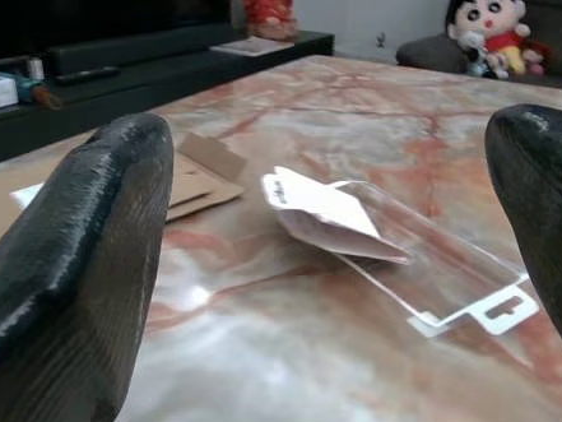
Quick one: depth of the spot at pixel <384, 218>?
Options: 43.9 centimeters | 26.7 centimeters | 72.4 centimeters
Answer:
43.9 centimeters
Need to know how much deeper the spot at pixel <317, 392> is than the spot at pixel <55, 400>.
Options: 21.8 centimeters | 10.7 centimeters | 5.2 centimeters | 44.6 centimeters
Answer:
21.8 centimeters
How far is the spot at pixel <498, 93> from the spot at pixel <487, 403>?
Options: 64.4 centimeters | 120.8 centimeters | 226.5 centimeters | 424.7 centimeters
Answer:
64.4 centimeters
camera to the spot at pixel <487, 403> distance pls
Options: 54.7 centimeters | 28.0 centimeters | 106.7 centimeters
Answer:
28.0 centimeters
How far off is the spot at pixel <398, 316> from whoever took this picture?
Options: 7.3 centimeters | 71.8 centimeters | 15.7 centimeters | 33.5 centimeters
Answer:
33.5 centimeters
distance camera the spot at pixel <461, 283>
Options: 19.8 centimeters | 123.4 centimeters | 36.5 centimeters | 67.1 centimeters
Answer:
36.5 centimeters
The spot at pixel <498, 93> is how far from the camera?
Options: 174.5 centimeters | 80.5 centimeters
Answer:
80.5 centimeters
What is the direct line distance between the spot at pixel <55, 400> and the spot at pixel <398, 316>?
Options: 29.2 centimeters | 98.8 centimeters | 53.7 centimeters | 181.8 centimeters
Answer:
29.2 centimeters
